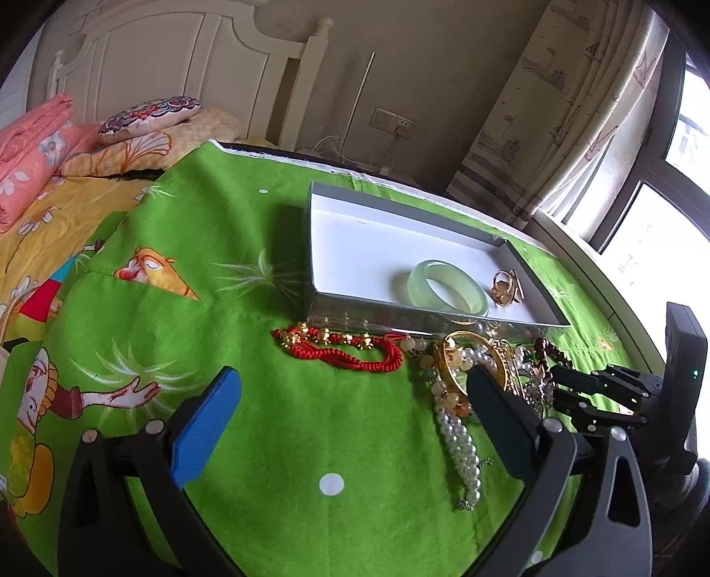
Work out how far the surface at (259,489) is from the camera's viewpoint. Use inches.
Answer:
About 3.7 inches
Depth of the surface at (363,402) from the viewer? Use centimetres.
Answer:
About 14.6 centimetres
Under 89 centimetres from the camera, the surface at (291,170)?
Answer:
Yes
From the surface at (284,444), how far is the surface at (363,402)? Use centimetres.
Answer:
About 5.2 centimetres
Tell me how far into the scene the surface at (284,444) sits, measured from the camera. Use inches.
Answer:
About 4.5 inches
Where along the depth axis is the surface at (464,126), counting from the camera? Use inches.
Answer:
About 37.8 inches
